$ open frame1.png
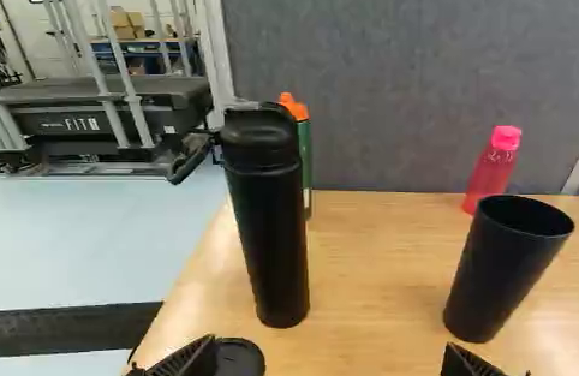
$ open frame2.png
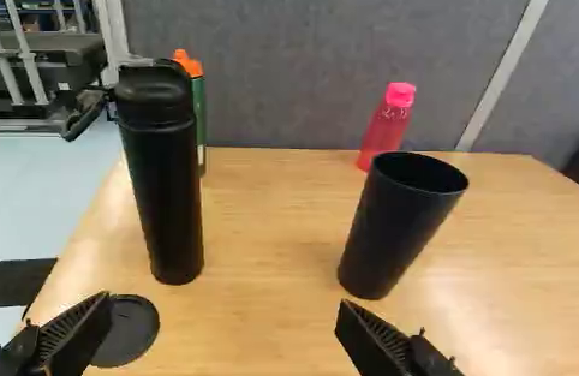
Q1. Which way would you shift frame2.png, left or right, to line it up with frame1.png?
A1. right

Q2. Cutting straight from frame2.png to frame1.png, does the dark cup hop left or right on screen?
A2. right

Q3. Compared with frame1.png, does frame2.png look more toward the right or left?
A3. right

